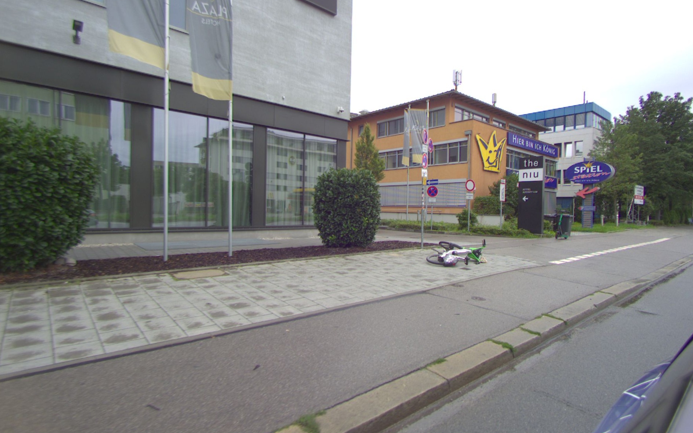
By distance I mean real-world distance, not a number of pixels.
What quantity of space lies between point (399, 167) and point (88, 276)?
2965cm

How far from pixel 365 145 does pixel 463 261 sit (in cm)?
1656

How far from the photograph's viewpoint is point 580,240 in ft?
50.5

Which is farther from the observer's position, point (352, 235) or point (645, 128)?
point (645, 128)

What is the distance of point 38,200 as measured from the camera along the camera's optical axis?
5530 mm

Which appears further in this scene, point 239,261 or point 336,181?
point 336,181

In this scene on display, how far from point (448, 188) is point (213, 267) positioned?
83.4 feet

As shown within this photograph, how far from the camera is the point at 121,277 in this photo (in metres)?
5.68

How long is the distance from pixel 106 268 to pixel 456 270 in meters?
6.60

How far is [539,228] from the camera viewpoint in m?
17.1

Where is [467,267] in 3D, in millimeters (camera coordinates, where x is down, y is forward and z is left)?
(1067, 7960, -2631)

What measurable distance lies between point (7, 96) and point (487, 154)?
27.9m

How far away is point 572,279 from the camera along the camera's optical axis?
7214mm

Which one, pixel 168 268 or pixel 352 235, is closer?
pixel 168 268

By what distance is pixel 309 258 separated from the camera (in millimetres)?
7914

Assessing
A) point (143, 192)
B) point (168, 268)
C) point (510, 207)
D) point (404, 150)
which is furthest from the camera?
point (510, 207)

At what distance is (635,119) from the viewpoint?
36486 mm

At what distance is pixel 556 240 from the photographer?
14962 mm

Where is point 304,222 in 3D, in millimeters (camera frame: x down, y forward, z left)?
(244, 14806, 1693)

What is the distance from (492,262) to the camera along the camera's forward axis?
339 inches

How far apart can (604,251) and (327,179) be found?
9.60 meters

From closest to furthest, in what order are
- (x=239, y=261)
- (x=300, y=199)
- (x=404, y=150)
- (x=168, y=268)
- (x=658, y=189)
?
(x=168, y=268) → (x=239, y=261) → (x=300, y=199) → (x=404, y=150) → (x=658, y=189)

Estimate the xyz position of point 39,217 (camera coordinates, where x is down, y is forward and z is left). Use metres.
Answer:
(0.02, 5.50, 4.68)
